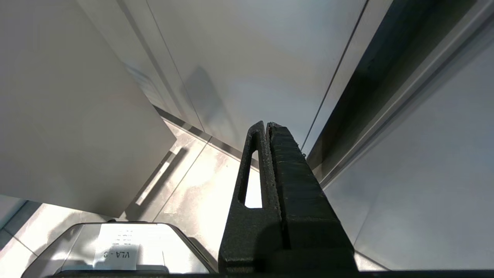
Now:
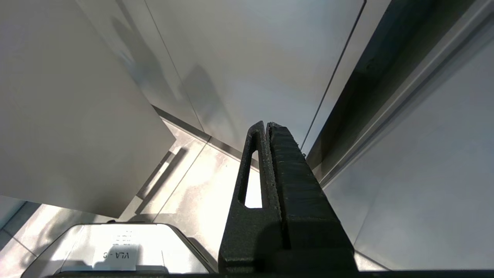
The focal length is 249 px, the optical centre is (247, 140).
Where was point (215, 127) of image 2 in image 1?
[215, 127]
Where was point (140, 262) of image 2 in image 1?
[141, 262]
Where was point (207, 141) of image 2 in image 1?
[208, 141]
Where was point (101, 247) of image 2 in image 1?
[101, 247]
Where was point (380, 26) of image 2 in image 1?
[381, 27]
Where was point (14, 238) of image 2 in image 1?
[15, 238]
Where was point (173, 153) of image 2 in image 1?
[174, 153]
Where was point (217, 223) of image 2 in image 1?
[217, 223]
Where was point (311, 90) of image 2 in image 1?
[312, 91]
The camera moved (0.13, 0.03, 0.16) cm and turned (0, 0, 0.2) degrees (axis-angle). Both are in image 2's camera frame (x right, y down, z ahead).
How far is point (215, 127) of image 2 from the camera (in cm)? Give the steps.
Same point in image 1: (215, 127)
Lens distortion: small
With the camera's turn undone = (215, 127) rotated by (0, 0, -0.2) degrees = (215, 127)
Parallax in x = 215 - 215 = 0 px, too small to triangulate
Depth by eye ≈ 73.9 cm
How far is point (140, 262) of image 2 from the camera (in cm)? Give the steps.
Same point in image 1: (141, 262)
Lens distortion: small
With the camera's turn undone = (141, 262) rotated by (0, 0, -0.2) degrees = (141, 262)
Parallax in x = 141 - 140 = 1 px, too small to triangulate
Depth by eye ≈ 57.1 cm
